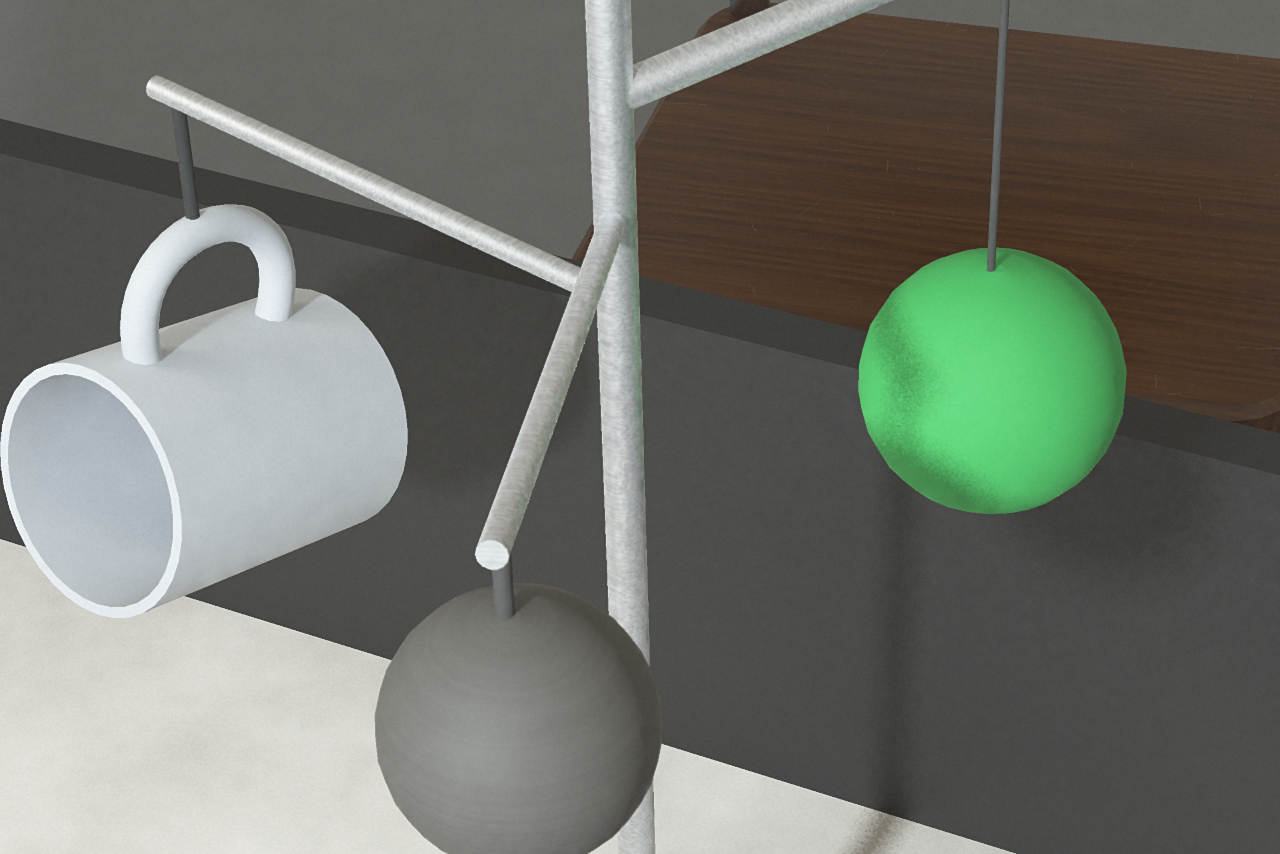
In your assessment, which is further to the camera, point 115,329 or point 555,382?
point 115,329

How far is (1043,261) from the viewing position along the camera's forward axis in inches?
29.17

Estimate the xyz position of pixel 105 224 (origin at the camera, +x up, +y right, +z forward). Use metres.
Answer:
(0.070, -0.184, 1.029)

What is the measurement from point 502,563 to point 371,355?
28.8 cm

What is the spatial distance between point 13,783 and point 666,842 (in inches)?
9.00

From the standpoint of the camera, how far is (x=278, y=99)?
291.4 cm

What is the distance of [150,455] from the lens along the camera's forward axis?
0.845 m

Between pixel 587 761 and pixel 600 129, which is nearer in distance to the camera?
pixel 587 761

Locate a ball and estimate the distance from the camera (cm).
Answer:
[518, 725], 55.0 cm

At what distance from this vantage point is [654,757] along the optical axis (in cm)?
57.1

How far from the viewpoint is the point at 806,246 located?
1.818 meters

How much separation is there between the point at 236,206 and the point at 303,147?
6.1cm

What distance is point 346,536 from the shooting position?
1.061 metres

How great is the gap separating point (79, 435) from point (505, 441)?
20.6 centimetres

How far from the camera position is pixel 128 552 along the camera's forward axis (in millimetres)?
824

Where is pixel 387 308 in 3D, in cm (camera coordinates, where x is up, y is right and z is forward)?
(3.9, -8.3, 99.1)

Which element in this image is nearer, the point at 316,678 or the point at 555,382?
the point at 555,382

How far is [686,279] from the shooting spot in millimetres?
1791
